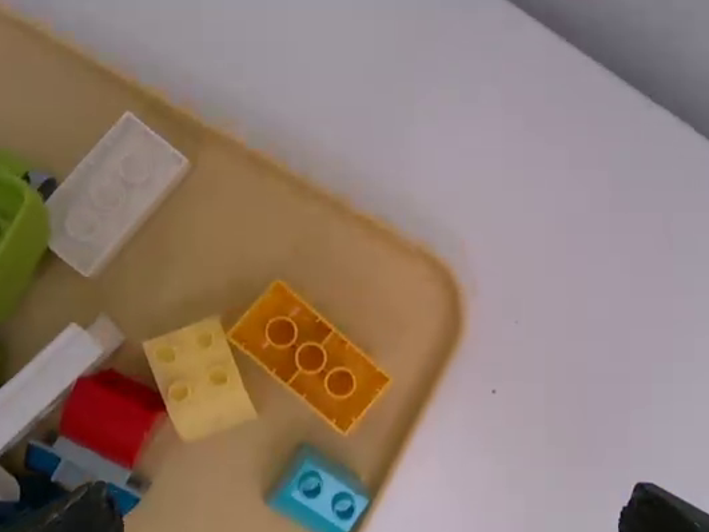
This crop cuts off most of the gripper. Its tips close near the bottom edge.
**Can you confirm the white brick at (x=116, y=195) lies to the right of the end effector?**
No.

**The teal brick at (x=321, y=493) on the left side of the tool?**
Yes.

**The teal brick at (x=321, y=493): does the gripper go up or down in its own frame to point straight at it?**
Down.

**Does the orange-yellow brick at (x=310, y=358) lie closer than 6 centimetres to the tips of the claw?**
No.

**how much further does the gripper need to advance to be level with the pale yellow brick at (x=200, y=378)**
112 millimetres.

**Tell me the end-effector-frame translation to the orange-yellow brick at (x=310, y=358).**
Left: 23 millimetres / down: 37 millimetres / forward: 121 millimetres.

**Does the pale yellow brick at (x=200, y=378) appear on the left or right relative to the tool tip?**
Left.

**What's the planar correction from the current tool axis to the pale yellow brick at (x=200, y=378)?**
Left: 67 millimetres / down: 41 millimetres.

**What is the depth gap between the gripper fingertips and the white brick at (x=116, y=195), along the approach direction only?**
150 millimetres.

